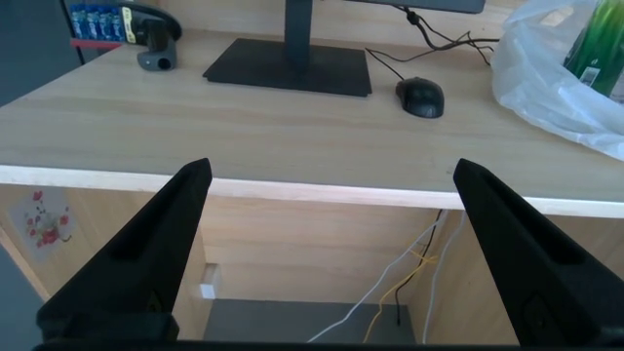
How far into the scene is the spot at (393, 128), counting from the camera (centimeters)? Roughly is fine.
35cm
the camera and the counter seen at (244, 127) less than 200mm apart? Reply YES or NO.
NO
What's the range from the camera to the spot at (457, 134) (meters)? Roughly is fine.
0.35m
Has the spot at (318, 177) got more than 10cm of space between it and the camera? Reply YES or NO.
YES
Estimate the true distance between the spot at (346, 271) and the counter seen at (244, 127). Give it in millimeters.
814mm
